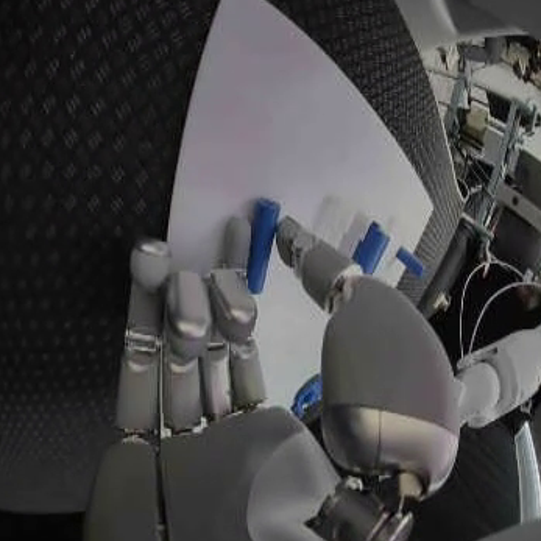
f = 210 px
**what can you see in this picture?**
there's a grey robot hand, some blue pieces, a white board, a dark textured surface and some equipment with cables at the right.

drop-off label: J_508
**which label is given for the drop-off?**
the drop-off label is J_508.

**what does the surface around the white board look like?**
it's a dark surface with a pattern of small textured marks.

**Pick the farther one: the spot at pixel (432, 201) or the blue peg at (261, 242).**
Probably the spot at pixel (432, 201).

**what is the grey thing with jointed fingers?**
a robot hand

